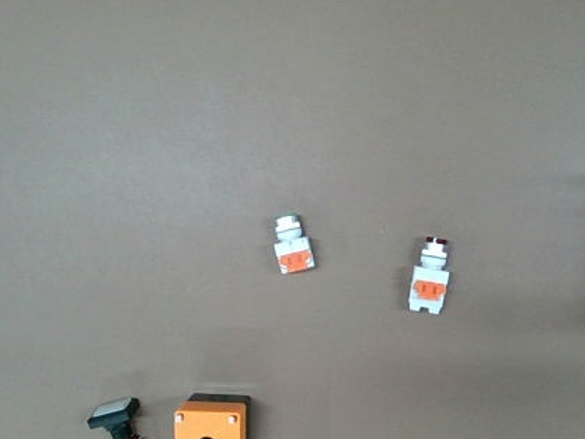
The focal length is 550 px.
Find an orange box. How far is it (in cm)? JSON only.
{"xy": [211, 420], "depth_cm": 58.1}
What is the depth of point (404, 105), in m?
0.60
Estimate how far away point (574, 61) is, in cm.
59.4
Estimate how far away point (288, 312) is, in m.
0.63
